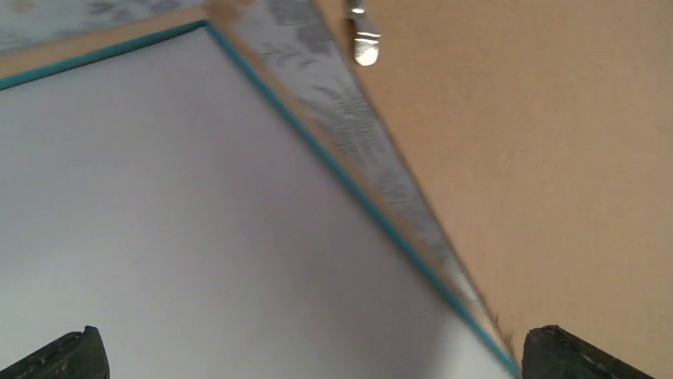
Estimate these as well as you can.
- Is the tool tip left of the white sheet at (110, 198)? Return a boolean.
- false
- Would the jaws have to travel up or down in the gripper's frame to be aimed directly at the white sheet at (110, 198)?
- The gripper should go down.
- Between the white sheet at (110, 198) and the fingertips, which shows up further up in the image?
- The white sheet at (110, 198) is further up in the image.
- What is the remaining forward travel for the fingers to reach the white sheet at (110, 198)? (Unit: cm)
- Something like 18.2 centimeters.
